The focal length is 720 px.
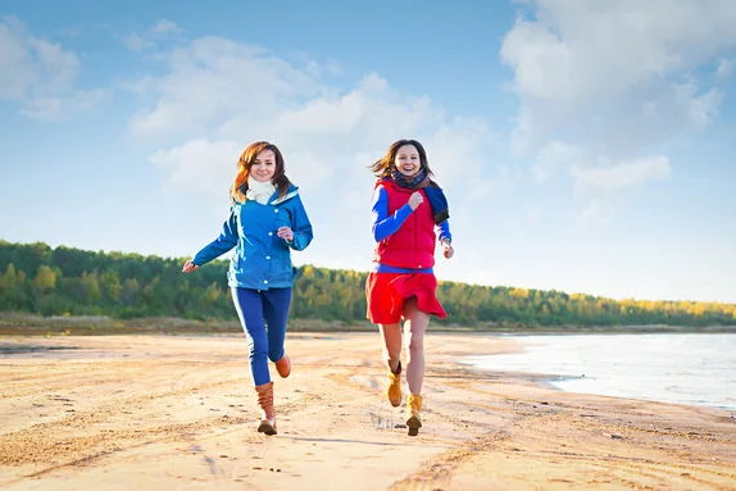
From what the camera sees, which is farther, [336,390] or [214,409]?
[336,390]

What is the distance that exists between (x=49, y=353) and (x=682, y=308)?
73.5 m

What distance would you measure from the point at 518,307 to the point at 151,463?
59960mm

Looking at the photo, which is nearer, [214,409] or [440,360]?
[214,409]

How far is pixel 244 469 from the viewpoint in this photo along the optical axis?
4.35m

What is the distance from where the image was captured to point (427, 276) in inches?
242

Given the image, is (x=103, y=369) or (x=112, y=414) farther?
(x=103, y=369)

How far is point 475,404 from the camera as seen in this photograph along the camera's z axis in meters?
8.27

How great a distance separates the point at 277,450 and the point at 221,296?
38.0 metres

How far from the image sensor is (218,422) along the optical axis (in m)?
6.16

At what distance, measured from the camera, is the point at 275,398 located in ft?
26.8

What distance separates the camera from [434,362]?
54.2ft

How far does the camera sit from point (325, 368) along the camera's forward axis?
13.0 meters

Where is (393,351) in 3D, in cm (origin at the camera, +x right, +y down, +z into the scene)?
(22, 95, 642)

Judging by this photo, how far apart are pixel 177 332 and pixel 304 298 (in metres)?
17.9

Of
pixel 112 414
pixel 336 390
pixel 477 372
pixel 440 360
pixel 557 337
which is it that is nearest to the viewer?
pixel 112 414

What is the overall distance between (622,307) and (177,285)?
159 feet

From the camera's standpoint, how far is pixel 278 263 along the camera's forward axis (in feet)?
19.8

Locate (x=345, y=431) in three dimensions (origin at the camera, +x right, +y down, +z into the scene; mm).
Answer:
(-185, 1536, 5956)

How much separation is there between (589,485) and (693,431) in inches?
136

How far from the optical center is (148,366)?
40.1 feet

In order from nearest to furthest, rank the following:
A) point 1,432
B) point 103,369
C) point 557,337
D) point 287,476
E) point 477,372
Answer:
point 287,476
point 1,432
point 103,369
point 477,372
point 557,337

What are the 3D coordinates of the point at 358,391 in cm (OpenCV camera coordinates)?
(-12, 185, 915)
